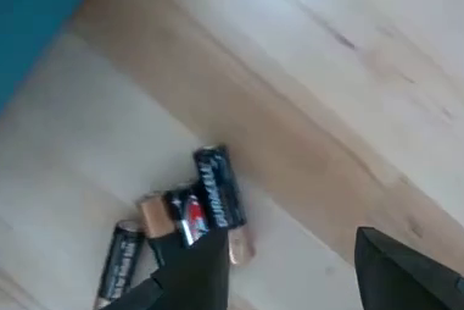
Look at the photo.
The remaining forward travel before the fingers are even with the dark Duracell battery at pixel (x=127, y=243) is 4.9 cm.
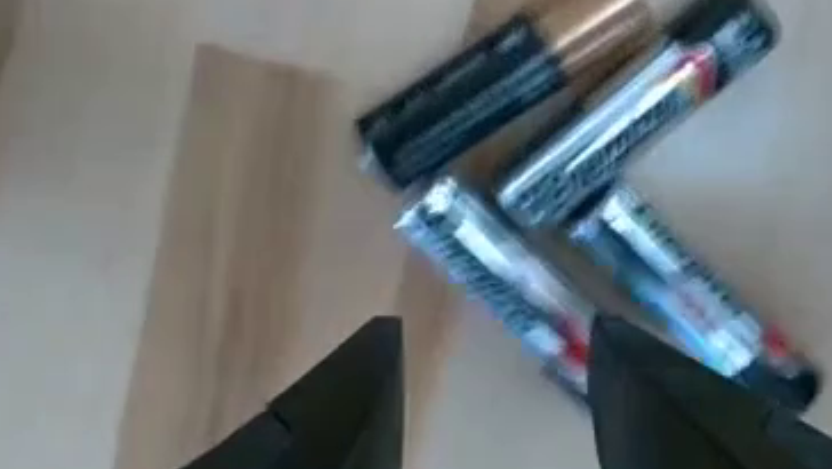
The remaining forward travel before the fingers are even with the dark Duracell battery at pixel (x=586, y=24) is 2.5 cm.
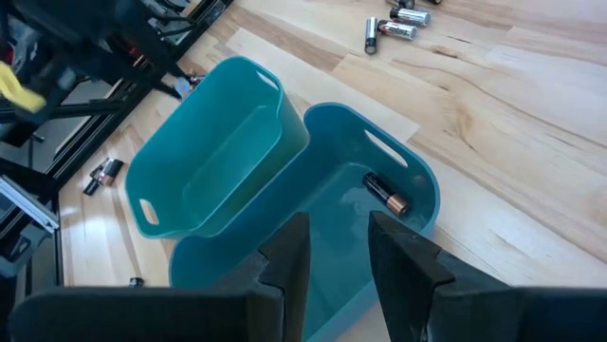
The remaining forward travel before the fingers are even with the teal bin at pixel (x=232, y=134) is 31.7 cm.
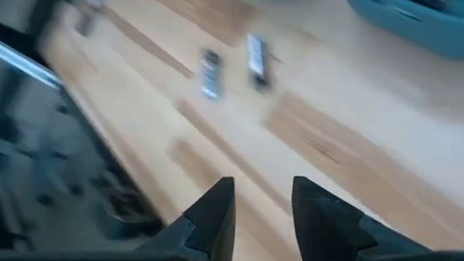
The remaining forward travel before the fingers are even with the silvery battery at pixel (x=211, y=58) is 22.1 cm.
